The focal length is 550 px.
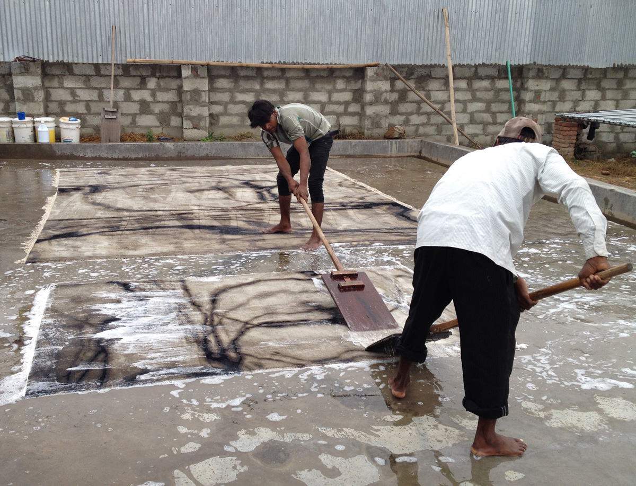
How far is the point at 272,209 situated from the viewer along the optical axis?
599 cm

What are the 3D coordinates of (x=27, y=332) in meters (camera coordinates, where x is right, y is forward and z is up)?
(-1.64, 3.10, -0.50)

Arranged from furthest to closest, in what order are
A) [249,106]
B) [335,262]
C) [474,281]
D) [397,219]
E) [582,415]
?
[249,106] > [397,219] > [335,262] > [582,415] > [474,281]

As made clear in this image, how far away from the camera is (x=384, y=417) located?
2.48 m

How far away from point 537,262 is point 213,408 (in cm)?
316

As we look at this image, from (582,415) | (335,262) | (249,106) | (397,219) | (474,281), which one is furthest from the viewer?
(249,106)

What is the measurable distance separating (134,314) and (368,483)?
6.17ft

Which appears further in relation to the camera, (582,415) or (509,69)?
(509,69)

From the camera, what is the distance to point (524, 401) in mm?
2639

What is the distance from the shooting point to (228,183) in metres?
7.00

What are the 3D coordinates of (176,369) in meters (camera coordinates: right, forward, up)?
(-0.71, 2.78, -0.64)

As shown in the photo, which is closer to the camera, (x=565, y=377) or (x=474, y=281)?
(x=474, y=281)

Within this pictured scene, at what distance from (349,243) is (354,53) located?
6332mm

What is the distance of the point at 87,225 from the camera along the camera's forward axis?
5.18 m

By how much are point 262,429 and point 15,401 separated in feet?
3.73

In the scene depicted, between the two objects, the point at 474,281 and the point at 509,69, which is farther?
the point at 509,69

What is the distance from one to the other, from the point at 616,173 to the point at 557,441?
25.0 feet

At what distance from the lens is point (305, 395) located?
262cm

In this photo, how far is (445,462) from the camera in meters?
2.20

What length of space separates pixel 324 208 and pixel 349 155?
13.5 feet

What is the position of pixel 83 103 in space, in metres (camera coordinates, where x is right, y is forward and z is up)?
(-4.08, 9.59, 2.42)

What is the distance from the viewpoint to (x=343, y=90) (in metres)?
10.4

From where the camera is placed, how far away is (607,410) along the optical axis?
2.58 meters
